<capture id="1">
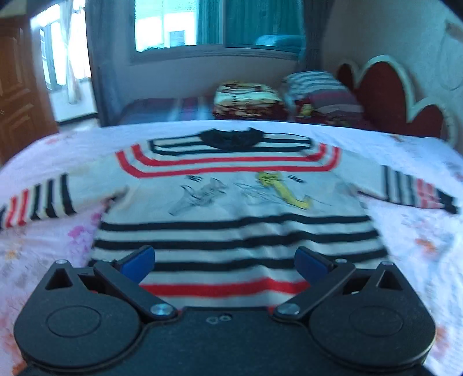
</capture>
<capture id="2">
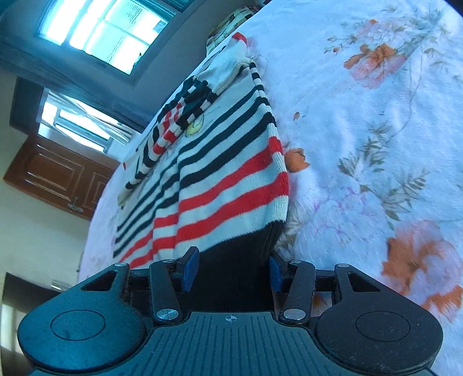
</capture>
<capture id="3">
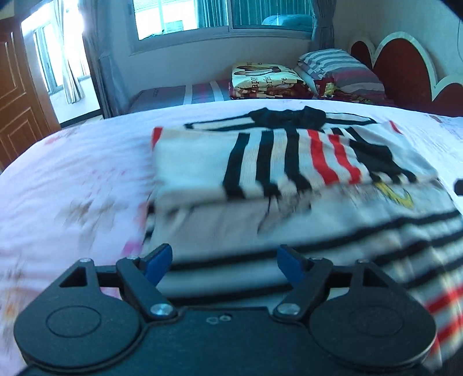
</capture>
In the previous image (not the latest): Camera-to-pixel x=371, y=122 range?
0.136 m.
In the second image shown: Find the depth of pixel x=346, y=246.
0.124 m.
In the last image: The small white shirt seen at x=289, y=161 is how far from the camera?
0.265 m.
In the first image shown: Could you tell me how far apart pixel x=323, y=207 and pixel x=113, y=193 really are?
0.363 m.
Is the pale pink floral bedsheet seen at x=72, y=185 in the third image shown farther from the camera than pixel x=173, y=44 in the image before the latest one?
No.
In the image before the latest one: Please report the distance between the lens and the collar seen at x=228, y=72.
0.328 m.
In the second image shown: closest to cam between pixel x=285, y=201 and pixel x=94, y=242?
Pixel x=285, y=201.
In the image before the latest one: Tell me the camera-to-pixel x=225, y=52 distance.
0.398 m.
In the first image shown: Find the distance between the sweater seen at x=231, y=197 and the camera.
0.358 m.
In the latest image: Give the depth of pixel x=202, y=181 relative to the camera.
0.258 m.
